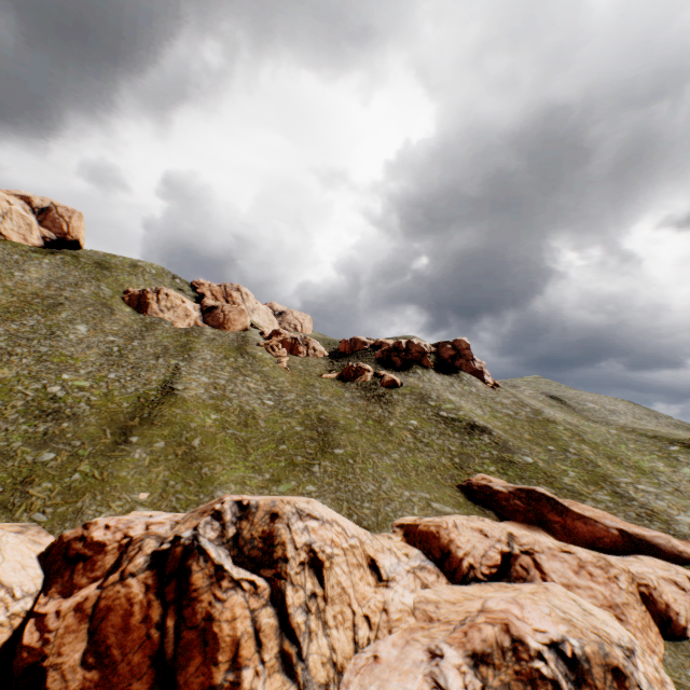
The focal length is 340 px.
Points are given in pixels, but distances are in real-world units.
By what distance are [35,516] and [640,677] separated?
36.1 meters

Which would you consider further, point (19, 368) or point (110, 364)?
point (110, 364)

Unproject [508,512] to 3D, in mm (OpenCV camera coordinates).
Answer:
(15416, 15823, 32562)

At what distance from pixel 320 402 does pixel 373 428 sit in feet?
32.1

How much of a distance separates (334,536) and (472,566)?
10310 millimetres

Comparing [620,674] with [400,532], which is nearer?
[620,674]

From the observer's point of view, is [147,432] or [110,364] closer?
[147,432]

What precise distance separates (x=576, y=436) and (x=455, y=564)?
3790 cm

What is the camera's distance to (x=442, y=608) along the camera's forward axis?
19875 millimetres

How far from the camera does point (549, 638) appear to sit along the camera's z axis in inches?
608

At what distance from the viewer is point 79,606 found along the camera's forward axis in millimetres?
16031

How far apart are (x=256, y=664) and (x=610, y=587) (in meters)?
23.2

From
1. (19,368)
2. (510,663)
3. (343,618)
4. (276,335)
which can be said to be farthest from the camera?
(276,335)

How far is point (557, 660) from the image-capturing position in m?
14.6

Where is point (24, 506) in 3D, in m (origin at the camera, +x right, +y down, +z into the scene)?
(-23.36, 11.74, 25.12)

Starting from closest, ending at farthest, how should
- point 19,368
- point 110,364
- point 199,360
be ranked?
point 19,368 < point 110,364 < point 199,360

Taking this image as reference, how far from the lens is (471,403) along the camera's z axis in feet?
190

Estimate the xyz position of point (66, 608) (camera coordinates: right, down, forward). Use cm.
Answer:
(-1294, 1224, 1602)

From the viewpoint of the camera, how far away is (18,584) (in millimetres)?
16938

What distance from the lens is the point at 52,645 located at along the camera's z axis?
48.9 ft

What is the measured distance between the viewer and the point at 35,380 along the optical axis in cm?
4094

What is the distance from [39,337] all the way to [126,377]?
15102 mm

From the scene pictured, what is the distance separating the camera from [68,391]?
40188mm
